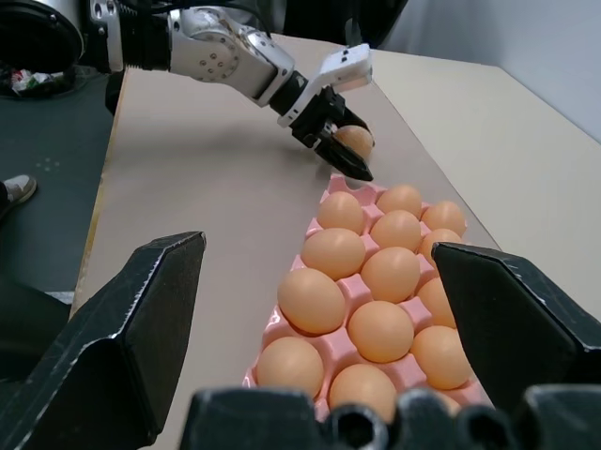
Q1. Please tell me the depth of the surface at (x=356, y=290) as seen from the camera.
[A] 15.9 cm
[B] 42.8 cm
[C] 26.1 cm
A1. C

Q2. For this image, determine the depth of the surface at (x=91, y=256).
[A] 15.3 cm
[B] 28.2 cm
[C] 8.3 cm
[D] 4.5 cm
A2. B

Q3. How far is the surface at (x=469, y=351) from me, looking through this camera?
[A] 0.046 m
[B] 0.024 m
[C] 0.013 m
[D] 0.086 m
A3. D

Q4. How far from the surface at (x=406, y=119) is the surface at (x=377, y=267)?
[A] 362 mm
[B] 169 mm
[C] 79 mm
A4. A

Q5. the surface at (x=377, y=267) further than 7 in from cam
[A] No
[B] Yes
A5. B

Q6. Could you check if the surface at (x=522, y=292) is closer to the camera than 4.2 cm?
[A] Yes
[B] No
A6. B

